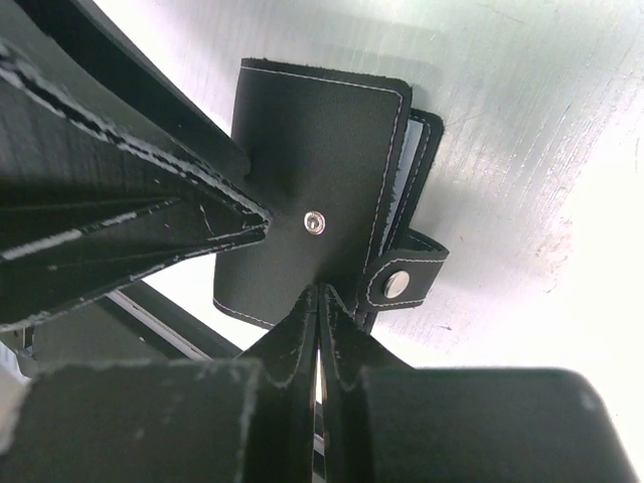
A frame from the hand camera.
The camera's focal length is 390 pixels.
Depth reading at the point at 310,127?

14.3 cm

Let me know the depth of the point at 414,229.

15.3 cm

Say which is more distant from the camera: the point at 221,201 or the point at 156,282.

the point at 156,282

Estimate depth: the point at 20,68.

6.7 cm

The point at 67,111: more than 10 cm from the lens or not? True or false?

false

Find the real distance, not the image one, between the point at 414,229 and the point at 156,282.

15.1 cm

